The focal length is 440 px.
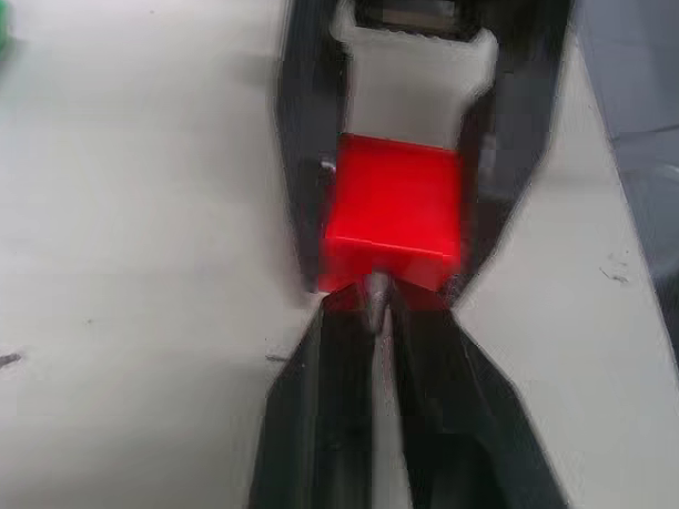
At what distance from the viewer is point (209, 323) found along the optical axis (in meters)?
0.105

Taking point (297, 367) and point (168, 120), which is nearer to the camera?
point (297, 367)

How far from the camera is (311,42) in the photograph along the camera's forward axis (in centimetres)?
8.8

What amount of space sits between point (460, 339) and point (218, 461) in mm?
57

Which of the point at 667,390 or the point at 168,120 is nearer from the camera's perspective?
the point at 667,390

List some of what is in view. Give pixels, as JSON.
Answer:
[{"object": "lace", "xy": [375, 301]}]

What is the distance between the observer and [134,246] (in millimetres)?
113

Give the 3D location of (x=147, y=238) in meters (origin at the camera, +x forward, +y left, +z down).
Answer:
(0.114, 0.050, -0.004)

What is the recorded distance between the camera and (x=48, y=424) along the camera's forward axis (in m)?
0.092

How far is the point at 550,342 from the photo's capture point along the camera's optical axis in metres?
0.111

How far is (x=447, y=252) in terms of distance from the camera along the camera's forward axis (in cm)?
8.8

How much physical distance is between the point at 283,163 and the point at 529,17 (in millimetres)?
58

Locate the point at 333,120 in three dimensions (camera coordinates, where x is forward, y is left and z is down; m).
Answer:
(0.089, 0.001, -0.027)

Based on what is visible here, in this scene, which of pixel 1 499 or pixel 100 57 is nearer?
pixel 1 499

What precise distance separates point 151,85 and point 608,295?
0.151 meters

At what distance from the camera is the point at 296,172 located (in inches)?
3.49

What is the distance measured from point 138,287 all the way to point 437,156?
0.079m

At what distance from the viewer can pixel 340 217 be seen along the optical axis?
90 millimetres
